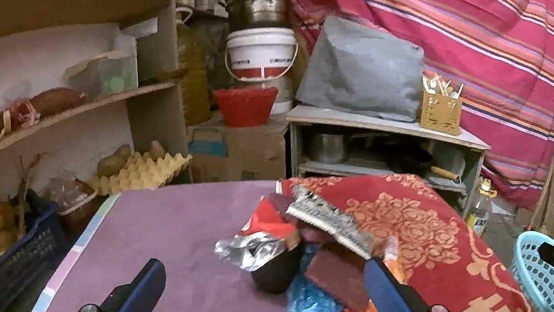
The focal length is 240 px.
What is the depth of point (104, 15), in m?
0.48
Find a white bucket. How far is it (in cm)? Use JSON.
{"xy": [262, 54], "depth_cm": 84.3}
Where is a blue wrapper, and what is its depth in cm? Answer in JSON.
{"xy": [312, 307], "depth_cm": 20.7}
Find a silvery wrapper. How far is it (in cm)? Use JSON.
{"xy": [248, 252], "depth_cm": 19.4}
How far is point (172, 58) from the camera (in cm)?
65.4
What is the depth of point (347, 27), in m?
0.70
